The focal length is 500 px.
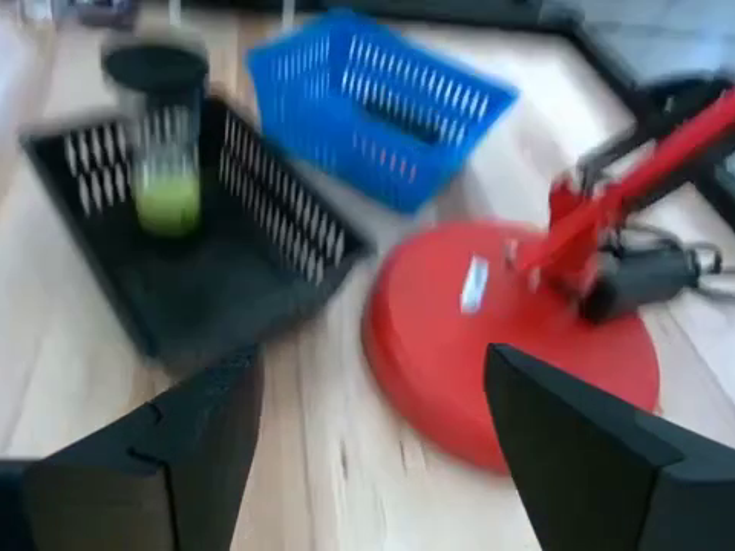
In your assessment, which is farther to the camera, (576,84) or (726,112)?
(576,84)

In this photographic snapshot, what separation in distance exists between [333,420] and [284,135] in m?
0.202

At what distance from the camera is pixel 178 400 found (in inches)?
2.90

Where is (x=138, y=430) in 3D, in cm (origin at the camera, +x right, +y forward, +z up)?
(-3.0, 6.3, -2.1)

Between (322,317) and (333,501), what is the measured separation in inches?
3.67

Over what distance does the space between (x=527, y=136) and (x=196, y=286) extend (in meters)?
0.300

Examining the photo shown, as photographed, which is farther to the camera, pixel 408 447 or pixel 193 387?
pixel 408 447

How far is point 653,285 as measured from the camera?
0.252 metres

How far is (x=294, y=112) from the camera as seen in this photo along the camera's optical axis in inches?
12.53

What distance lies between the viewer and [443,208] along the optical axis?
34.0 cm

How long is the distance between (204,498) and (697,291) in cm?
35.2

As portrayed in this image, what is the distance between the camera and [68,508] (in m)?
0.038

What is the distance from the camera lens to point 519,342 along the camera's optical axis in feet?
0.797

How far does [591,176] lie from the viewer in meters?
0.212

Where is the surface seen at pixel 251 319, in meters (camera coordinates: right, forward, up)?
(-0.048, 0.203, -0.018)

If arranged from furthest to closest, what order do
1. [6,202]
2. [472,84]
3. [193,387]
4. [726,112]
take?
1. [472,84]
2. [6,202]
3. [726,112]
4. [193,387]

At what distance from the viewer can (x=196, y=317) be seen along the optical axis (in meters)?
0.246
